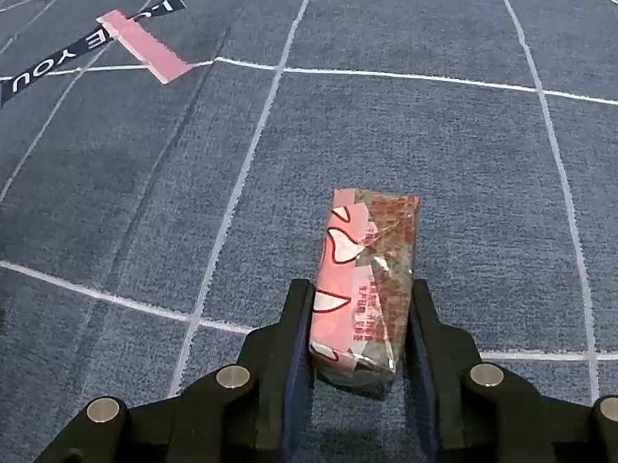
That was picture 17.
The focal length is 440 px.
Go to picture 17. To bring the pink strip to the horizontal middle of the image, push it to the right.
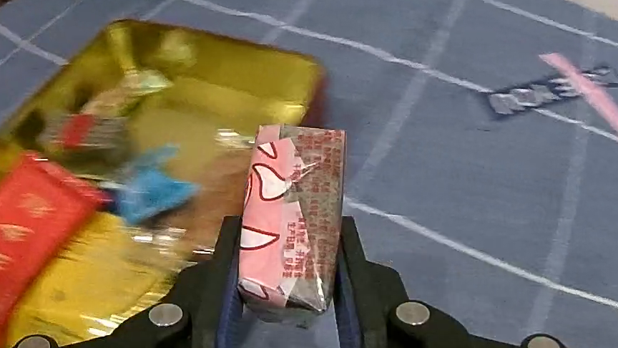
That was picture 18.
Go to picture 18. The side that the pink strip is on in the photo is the right.
